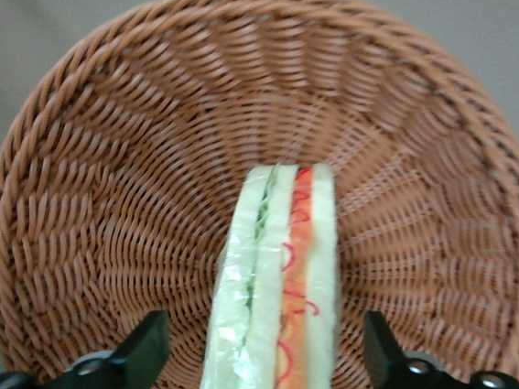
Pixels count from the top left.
Locate a sandwich with one point. Don't guess: give "none" if it isn't shown. x=275, y=301
